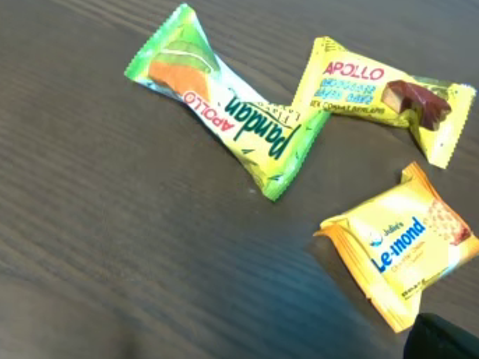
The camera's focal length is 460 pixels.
The green packet at (267, 132) is on the left or the right of the end effector? Answer: Right
How far forward, along the gripper's axis, is the yellow packet at (404, 239) from the tips of the jaws? Answer: 0.112 m
From the tips of the fingers, how far forward along the approach axis is the green packet at (267, 132)? Answer: 0.156 m
You're trying to reach the yellow packet at (404, 239). Move left or right? Answer: Right
